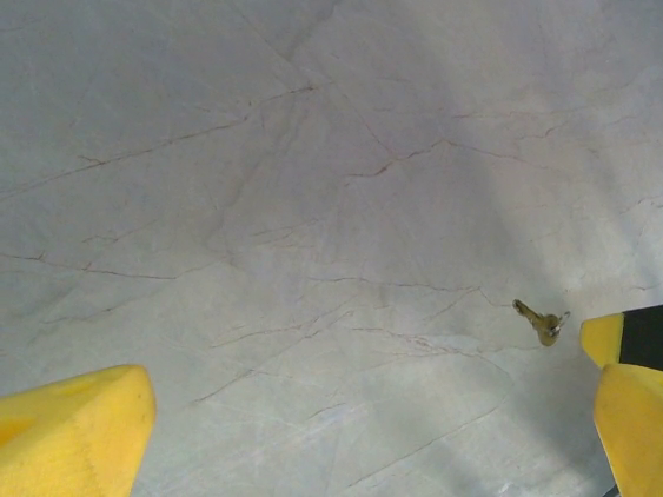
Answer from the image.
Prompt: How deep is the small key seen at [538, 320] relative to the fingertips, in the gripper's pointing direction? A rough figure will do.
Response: 16 centimetres

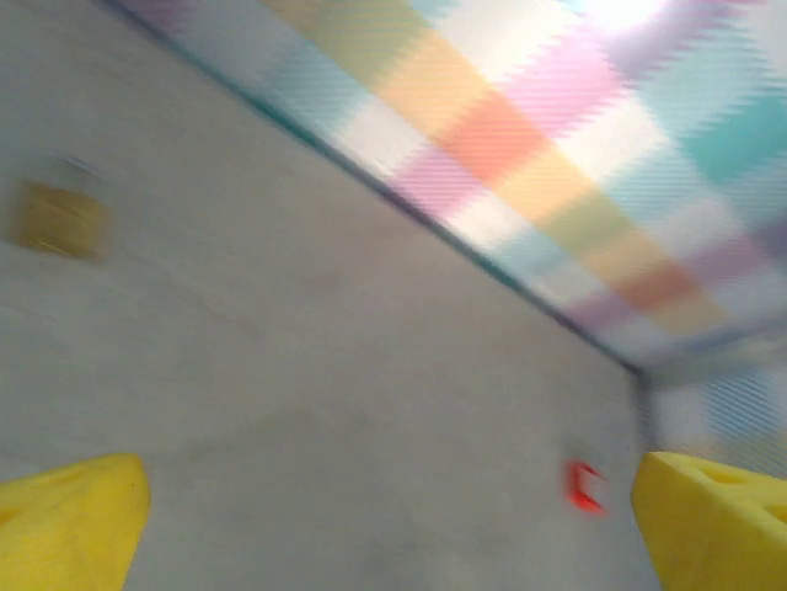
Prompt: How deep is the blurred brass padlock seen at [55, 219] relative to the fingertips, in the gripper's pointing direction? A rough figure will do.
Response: 24 centimetres

